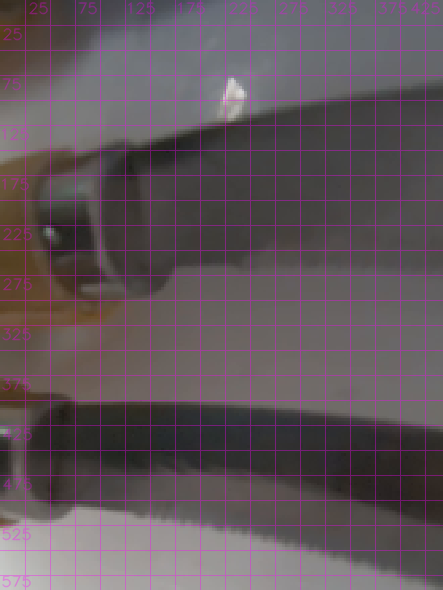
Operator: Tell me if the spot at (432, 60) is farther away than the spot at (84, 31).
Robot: No.
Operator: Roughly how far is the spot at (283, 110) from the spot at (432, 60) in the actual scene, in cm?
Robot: 1.3
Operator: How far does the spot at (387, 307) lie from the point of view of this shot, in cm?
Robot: 5.7
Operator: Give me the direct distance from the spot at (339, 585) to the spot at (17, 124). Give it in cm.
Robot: 8.2
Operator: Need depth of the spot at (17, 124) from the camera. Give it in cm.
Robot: 8.2
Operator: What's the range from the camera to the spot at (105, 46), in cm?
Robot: 7.3
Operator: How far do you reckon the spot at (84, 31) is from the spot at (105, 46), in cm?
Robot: 0.4
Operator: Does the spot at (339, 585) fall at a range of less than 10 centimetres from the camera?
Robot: Yes.
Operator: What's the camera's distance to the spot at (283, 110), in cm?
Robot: 5.7
